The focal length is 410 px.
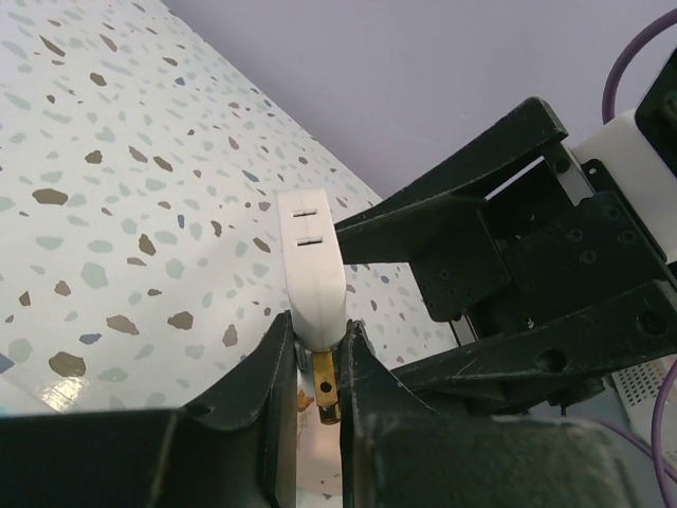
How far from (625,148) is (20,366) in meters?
0.302

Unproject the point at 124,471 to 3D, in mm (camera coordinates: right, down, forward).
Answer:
(-17, 16, 31)

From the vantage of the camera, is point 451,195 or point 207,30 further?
point 207,30

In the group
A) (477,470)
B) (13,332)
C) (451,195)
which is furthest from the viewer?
(13,332)

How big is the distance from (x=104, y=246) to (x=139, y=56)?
0.291 meters

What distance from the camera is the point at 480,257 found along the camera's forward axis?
0.185 m

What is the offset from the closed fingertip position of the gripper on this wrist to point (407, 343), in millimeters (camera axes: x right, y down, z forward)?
(78, 72, 316)

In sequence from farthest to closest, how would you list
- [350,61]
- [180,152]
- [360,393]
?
[350,61], [180,152], [360,393]

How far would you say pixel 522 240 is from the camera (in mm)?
172

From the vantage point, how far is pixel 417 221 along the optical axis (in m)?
0.180

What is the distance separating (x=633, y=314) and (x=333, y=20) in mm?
592

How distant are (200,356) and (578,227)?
0.811ft

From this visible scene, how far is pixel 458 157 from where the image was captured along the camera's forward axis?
17.4 cm

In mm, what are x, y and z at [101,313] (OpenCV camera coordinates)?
(-157, 36, 263)

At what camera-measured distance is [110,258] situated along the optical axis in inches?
11.47

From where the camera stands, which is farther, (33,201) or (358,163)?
(358,163)

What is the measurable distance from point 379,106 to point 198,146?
1.010 ft

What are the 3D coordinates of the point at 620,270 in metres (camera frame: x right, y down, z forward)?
(0.097, 0.005, 0.145)

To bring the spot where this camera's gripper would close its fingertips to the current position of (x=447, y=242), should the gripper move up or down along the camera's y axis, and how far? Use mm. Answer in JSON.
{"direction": "up", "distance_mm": 31}

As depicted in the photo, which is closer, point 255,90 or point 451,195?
point 451,195

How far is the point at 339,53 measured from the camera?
60.9 centimetres

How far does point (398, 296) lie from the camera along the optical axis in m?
0.512

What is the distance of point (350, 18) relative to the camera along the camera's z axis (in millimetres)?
583

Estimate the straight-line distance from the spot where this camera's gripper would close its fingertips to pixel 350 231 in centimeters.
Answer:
4.3

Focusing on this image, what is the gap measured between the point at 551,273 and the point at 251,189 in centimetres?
35.4

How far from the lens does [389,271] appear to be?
536 millimetres

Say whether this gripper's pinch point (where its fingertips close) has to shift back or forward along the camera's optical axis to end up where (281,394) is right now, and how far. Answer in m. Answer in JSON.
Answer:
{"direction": "back", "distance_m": 0.059}
